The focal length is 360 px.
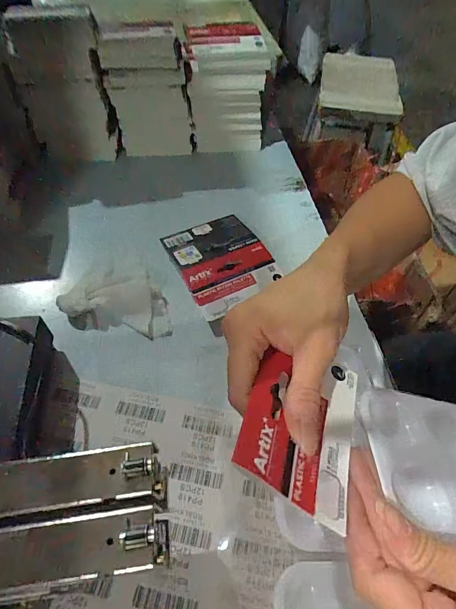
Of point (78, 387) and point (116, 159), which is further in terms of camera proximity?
point (116, 159)

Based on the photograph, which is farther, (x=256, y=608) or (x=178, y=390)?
(x=178, y=390)

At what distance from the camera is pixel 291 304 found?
0.680ft

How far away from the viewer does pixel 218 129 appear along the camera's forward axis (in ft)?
1.788

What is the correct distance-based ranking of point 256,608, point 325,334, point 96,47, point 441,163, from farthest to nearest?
point 96,47 > point 441,163 > point 256,608 > point 325,334

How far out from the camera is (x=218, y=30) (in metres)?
0.485

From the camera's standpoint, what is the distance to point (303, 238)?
1.565 ft

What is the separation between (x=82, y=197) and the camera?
474mm

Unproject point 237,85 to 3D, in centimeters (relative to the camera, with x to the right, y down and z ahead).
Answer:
(1.3, -30.0, 49.7)

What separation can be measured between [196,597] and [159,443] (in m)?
0.106

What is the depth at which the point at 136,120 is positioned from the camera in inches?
20.23

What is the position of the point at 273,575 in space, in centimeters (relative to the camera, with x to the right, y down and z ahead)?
(3.1, 18.7, 25.0)

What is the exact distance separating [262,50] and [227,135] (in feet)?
0.379

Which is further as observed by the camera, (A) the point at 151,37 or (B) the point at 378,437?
(A) the point at 151,37

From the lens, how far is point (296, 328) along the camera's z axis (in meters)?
0.202

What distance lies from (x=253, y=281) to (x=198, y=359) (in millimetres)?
105

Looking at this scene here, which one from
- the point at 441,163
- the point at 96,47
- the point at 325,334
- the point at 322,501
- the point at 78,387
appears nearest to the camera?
the point at 322,501

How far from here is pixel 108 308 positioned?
367 millimetres

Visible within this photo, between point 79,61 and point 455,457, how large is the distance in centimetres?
55.7

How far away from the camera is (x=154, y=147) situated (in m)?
0.552

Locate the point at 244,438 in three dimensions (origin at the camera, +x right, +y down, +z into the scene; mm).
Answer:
(8, 63, 170)

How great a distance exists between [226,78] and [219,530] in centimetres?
52.1
